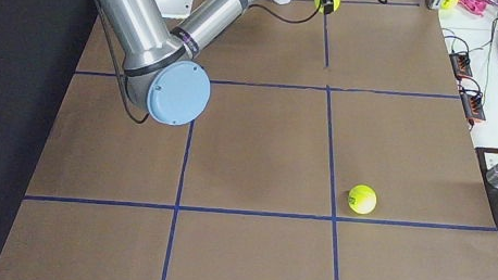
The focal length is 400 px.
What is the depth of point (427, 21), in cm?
140.6
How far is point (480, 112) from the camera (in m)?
1.276
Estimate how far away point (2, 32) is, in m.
1.013
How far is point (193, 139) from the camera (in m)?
1.137
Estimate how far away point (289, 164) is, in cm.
109.3
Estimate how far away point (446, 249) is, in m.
0.965
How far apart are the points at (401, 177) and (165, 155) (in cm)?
64.1
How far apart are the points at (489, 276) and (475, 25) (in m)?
0.970
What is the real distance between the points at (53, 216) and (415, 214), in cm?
91.4
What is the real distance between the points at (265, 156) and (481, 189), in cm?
57.1
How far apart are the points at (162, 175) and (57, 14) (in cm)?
66.6
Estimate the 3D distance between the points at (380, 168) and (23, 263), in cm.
92.0
